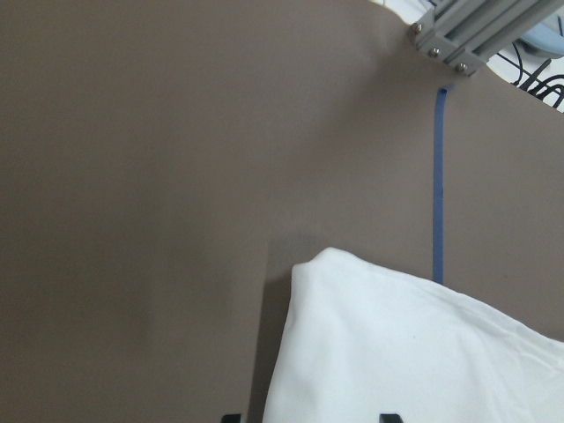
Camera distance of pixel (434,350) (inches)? 10.9
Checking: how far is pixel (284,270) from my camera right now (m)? 0.248
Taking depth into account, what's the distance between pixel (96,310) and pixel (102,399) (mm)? 41
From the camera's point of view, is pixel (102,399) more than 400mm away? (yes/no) no
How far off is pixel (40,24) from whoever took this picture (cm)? 23.0
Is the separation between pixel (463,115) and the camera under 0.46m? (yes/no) yes
